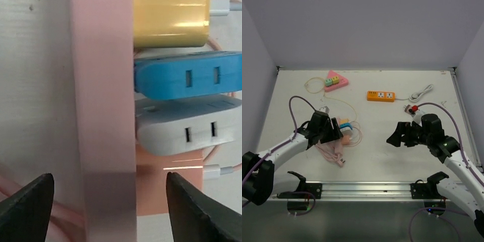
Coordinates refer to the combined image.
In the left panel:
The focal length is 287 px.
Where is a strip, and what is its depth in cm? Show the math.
Pixel: (103, 97)
Opposite edges: (77, 127), (133, 126)
Size in pixels = √((133 − 77)² + (127 − 126)²) = 56 px
True size ≈ 2.6 cm
Depth = focal length × true size ÷ size in pixels = 287 × 2.6 ÷ 56 = 13.3 cm
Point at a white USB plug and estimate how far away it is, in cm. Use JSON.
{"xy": [213, 170], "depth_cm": 17.8}
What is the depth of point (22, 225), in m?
0.10
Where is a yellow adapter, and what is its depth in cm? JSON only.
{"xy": [172, 2], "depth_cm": 13.5}
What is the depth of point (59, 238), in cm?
18.8
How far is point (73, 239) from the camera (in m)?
0.20
